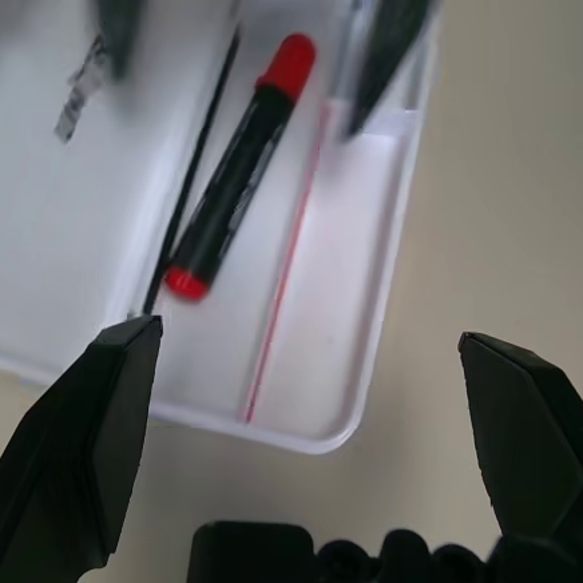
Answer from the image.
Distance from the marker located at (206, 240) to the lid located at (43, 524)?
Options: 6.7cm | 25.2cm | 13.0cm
13.0cm
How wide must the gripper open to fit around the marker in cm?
1.6cm
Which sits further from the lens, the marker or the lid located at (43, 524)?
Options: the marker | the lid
the marker
